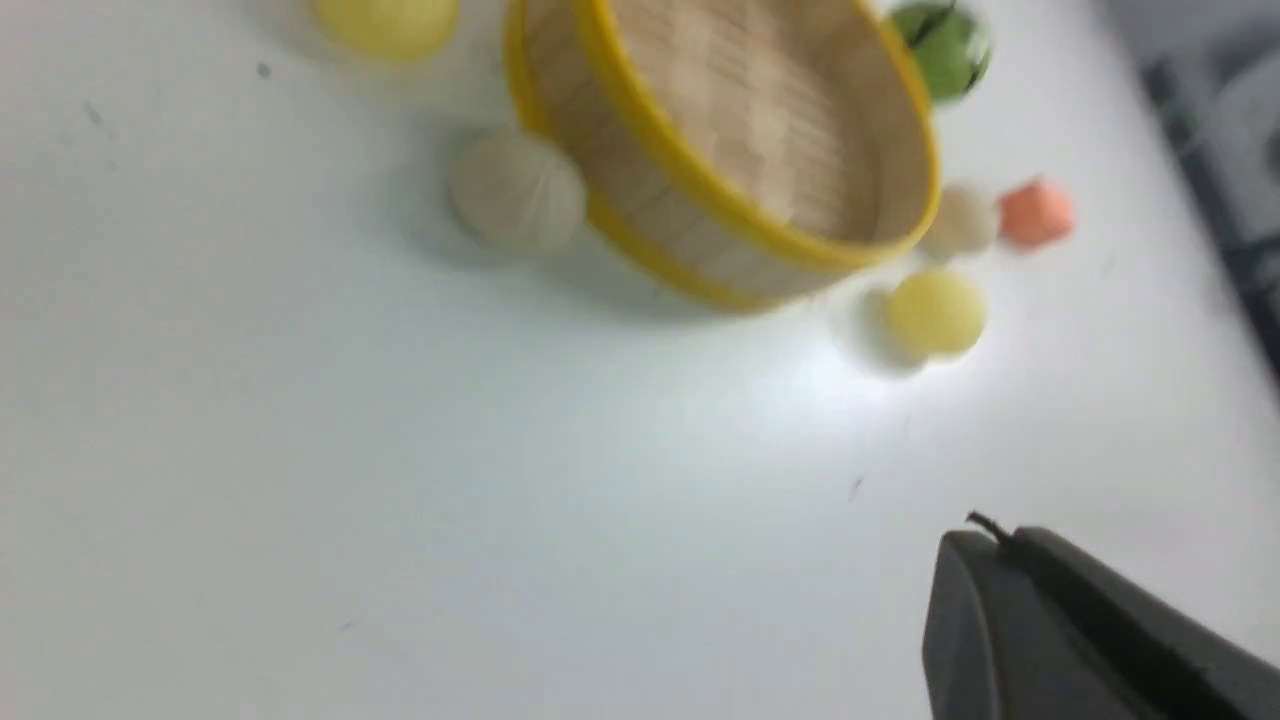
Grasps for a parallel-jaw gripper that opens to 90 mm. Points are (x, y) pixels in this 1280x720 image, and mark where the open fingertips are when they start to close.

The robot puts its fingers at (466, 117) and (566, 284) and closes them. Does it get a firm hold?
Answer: Yes

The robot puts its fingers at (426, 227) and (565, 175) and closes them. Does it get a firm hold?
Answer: No

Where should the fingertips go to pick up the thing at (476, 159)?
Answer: [[462, 116], [558, 290]]

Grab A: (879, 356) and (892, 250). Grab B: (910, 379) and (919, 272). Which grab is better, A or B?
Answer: B

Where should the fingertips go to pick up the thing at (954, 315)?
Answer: [[904, 272], [916, 375]]

